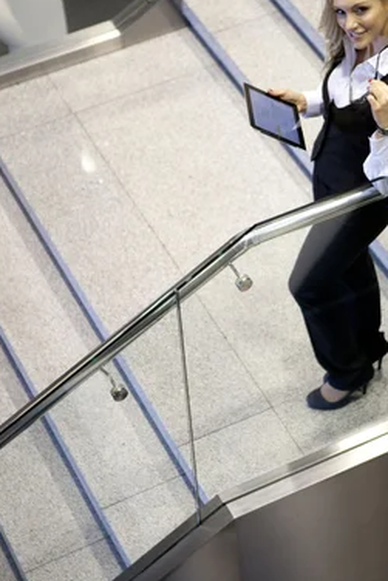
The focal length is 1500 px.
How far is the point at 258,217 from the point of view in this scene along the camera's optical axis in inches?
245

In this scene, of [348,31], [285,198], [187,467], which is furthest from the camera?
[285,198]

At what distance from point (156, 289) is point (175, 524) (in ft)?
3.48

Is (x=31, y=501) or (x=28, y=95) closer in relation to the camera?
(x=31, y=501)

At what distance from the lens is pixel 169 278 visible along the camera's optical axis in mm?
6109

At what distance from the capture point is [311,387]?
5.25m

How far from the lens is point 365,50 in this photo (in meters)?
4.57

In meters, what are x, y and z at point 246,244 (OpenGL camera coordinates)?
(0.17, 0.14, -4.76)

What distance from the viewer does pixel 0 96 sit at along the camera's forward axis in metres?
6.97

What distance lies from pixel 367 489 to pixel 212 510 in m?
0.61

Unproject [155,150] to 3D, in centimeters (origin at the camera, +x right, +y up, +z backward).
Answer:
(-17, 61, -658)

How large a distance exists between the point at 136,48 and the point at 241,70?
2.11ft

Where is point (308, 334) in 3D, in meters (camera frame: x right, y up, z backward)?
(0.39, -0.15, -5.13)

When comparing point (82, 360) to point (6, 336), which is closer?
point (82, 360)

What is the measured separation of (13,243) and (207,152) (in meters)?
0.93

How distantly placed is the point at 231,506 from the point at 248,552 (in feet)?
0.94

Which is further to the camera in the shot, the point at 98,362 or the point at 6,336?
the point at 6,336

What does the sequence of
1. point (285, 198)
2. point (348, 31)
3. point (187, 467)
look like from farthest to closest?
1. point (285, 198)
2. point (187, 467)
3. point (348, 31)

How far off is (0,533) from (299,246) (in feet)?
4.73

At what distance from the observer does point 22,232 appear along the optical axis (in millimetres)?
6550

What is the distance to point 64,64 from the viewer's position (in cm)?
704

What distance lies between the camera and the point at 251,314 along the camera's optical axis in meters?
4.98

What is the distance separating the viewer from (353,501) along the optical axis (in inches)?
224
